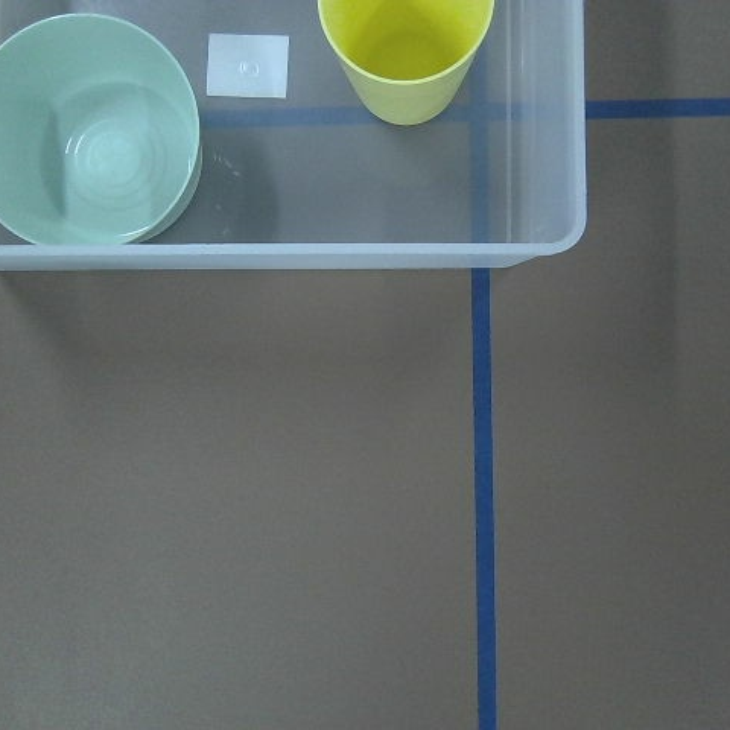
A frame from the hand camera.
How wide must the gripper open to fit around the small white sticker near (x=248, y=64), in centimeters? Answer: 4.5
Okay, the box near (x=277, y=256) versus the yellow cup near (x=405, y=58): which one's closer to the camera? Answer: box
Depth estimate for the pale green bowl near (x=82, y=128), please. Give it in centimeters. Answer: 39.1
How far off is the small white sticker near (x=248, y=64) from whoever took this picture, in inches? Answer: 15.4
